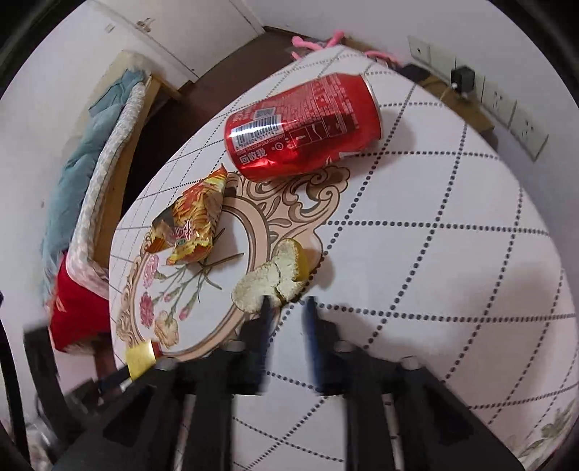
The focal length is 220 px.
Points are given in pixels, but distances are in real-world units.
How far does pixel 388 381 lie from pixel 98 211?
927 mm

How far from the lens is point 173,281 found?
0.718ft

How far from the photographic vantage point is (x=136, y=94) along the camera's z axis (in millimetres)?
1065

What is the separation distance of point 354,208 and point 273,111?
8.6cm

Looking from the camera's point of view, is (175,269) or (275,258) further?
(175,269)

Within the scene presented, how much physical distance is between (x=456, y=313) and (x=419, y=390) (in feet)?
0.238

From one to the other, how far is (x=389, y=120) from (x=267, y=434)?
0.882 ft

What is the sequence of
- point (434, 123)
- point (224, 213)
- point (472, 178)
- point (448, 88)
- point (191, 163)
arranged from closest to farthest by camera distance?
point (472, 178), point (434, 123), point (224, 213), point (191, 163), point (448, 88)

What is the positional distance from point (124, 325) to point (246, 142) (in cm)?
32.1

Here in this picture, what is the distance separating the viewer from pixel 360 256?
13.6 centimetres

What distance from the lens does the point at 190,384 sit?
0.228ft

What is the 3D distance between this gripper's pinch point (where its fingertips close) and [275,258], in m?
0.039

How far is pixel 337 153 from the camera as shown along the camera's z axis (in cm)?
13.4

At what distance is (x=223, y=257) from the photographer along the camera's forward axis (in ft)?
0.626

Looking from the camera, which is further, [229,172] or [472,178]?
[229,172]

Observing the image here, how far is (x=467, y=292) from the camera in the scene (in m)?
0.097

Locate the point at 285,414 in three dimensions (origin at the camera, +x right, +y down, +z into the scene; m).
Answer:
(-0.001, 0.121, 0.127)

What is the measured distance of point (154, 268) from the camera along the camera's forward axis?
245mm

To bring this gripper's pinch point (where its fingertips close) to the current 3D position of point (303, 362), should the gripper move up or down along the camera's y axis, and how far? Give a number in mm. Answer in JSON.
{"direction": "down", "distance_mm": 41}

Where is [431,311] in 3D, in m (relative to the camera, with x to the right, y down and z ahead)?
(0.083, 0.038, 0.106)

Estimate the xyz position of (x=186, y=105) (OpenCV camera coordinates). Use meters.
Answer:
(-0.887, -1.222, 1.523)

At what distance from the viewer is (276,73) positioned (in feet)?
0.810

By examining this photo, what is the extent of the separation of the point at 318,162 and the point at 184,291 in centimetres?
17.4

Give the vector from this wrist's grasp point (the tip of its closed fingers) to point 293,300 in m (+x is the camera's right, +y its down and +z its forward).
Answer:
(0.003, 0.001, 0.021)

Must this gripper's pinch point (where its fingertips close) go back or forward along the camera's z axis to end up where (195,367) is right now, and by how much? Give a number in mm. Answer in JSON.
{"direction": "back", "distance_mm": 55}

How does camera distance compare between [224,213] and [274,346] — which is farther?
[224,213]

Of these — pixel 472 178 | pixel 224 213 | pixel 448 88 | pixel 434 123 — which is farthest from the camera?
pixel 448 88
